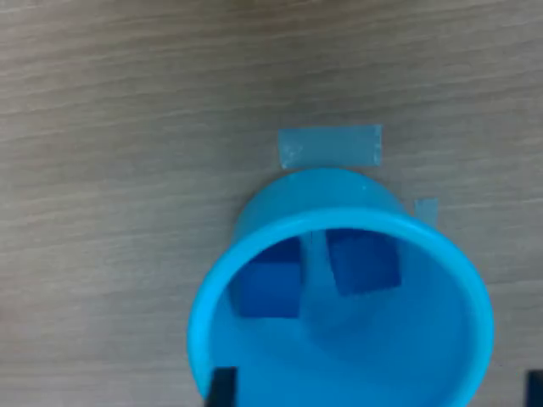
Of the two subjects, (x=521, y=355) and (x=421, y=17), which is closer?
(x=421, y=17)

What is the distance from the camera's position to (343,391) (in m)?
0.21

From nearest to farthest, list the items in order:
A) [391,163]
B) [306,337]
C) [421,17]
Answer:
[421,17]
[391,163]
[306,337]

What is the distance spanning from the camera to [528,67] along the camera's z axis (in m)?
0.21

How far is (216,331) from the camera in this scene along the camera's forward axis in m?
0.18

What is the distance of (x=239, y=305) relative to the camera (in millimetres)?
220

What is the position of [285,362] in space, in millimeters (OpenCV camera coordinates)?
(7, 70, 231)

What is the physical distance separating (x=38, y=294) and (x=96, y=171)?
2.78 inches

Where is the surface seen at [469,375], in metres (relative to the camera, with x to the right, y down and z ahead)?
(0.066, 0.057, 0.175)

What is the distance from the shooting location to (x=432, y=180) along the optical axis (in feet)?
0.75

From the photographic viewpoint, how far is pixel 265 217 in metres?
0.17

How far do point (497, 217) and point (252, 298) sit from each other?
0.380ft

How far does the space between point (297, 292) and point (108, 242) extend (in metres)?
0.09

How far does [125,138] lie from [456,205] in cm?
14.7

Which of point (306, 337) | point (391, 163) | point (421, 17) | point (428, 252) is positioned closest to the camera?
point (428, 252)

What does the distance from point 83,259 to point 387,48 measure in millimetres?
164

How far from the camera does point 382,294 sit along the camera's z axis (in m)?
0.24

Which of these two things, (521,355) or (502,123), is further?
(521,355)

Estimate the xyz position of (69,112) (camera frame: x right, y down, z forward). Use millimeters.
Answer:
(-84, -39, 219)

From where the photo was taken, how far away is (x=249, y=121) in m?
0.22

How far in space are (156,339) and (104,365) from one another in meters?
0.03

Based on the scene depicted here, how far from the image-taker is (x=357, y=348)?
0.768 feet

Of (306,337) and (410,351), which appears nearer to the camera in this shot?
(410,351)
